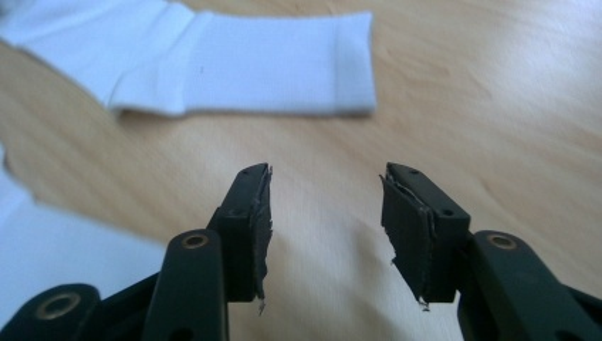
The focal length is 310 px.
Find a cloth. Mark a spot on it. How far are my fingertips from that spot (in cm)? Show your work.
Where the fingertips would meet: at (324, 188), depth ≈ 11.2 cm
Cloth: at (163, 60), depth ≈ 17.9 cm
Forward = object depth − fingertip depth = 17.9 − 11.2 = 6.7 cm
Right of the fingertips ≈ -8.8 cm
Down from the fingertips ≈ -7.1 cm
Distance = √(forward² + right² + down²) = √(6.7² + (-8.8)² + (-7.1)²) = 13.1 cm
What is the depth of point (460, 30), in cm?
18.5
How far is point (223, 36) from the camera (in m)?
0.189
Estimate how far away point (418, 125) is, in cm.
15.7
